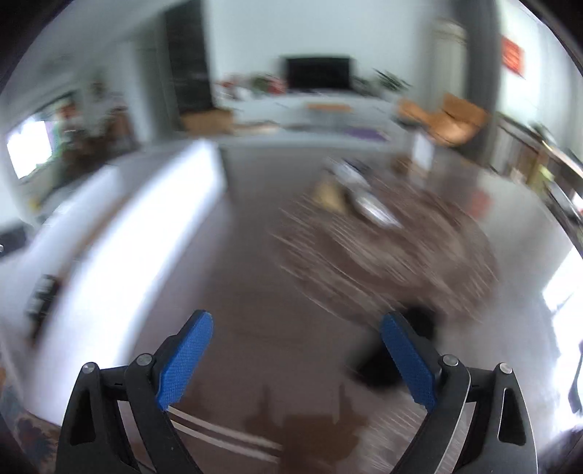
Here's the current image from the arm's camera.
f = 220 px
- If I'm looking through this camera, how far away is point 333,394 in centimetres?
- roughly 15.9 cm
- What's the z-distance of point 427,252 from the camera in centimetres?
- roughly 26.5 cm
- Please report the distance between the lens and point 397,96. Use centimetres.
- roughly 212.6 cm
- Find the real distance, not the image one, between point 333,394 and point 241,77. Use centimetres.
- roughly 342.2 cm
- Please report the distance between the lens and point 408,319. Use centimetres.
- roughly 20.2 cm
